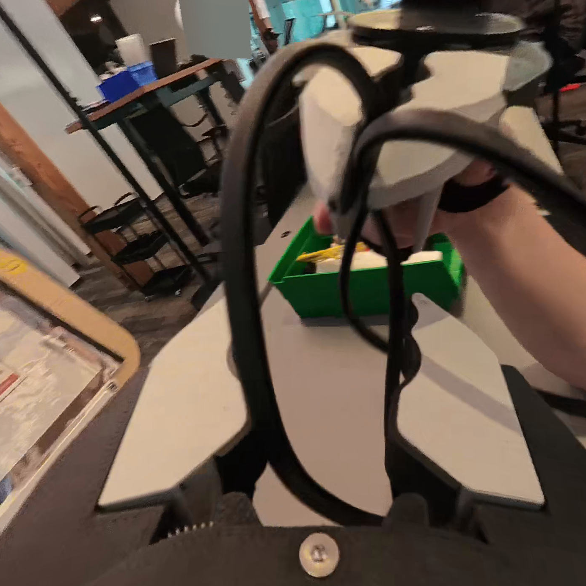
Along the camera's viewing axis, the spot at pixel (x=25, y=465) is 37.0 centimeters out.
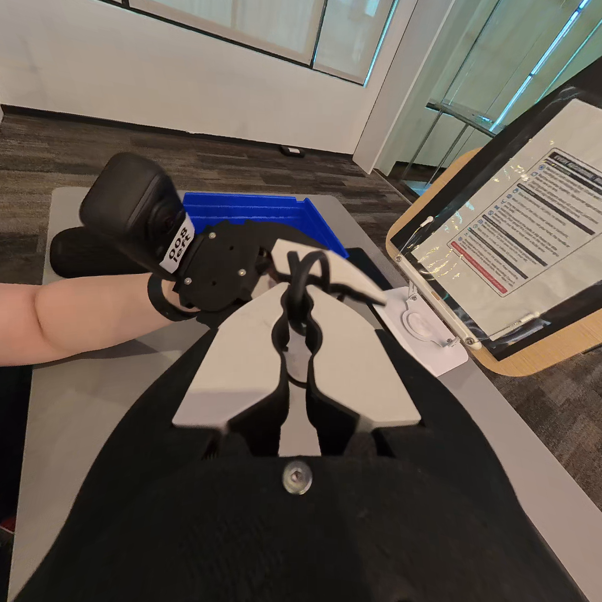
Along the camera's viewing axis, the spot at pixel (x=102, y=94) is 199.5 centimeters out.
